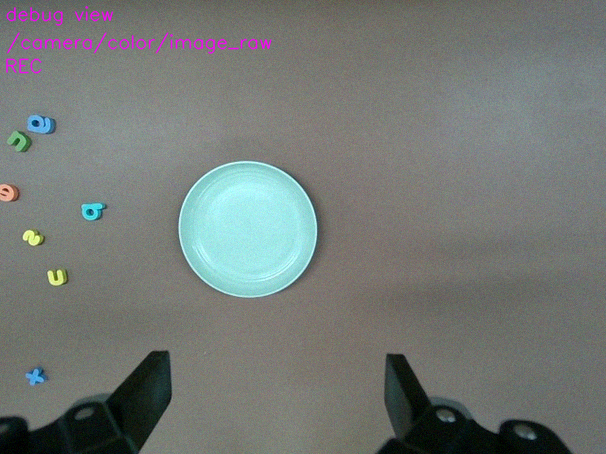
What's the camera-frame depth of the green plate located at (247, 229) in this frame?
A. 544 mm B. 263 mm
A
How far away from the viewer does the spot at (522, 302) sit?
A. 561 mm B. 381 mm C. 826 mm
A
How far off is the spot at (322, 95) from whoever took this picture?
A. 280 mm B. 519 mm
B
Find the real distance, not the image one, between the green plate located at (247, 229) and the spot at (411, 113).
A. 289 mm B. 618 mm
A
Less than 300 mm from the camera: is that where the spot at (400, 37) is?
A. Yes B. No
B
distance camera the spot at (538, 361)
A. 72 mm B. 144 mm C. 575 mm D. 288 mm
C
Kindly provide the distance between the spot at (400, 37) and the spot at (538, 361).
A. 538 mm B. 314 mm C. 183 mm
A
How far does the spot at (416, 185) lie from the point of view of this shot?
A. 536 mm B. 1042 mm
A
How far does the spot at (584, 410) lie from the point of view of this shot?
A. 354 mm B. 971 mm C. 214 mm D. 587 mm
D
